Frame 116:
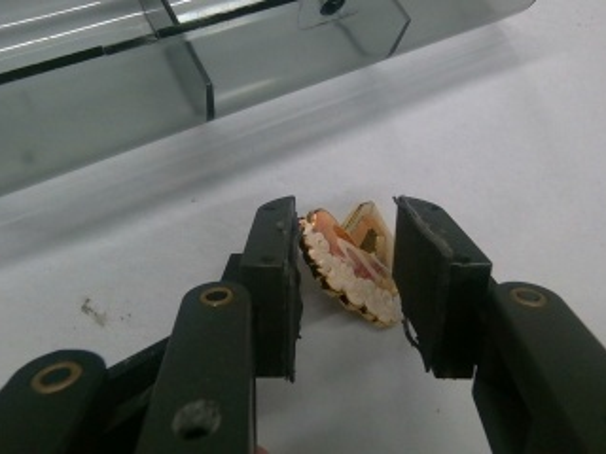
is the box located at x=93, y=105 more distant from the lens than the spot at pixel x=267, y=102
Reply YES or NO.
NO.

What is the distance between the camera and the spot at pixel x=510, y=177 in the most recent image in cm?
13.2

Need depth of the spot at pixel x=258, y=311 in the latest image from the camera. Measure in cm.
7.1

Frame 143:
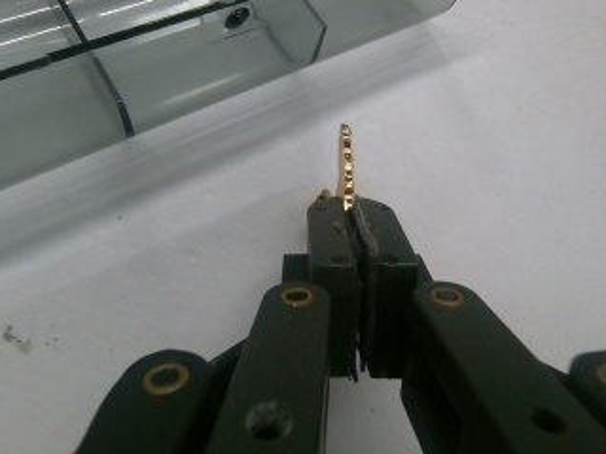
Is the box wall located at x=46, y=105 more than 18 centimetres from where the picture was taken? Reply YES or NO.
NO.

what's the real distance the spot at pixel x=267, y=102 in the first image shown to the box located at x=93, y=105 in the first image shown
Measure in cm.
5.6

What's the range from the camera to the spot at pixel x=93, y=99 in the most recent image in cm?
8.9

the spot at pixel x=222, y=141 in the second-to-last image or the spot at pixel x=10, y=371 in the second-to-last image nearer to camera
spot at pixel x=10, y=371 in the second-to-last image

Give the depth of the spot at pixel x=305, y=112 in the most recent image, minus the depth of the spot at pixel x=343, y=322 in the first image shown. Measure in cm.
2.6

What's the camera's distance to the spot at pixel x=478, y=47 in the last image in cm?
16.0

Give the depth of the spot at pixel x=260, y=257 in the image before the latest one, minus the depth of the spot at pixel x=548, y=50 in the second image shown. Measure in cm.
-9.6

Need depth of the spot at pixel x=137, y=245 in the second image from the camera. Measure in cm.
10.9

